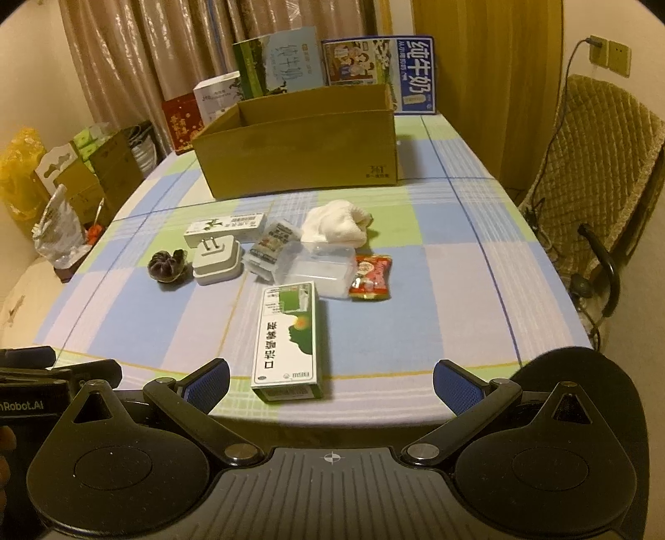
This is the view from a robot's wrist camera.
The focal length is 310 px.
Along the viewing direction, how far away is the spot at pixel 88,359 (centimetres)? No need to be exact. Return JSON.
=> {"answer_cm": 31}
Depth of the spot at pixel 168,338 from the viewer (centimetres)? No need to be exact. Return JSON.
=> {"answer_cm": 32}
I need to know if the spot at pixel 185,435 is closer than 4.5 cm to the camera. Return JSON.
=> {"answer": false}
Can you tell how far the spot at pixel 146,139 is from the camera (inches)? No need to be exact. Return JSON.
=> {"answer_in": 54}
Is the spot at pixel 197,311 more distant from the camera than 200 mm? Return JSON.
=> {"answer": true}
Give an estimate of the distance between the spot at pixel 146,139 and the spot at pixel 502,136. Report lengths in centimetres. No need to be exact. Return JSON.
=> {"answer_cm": 172}
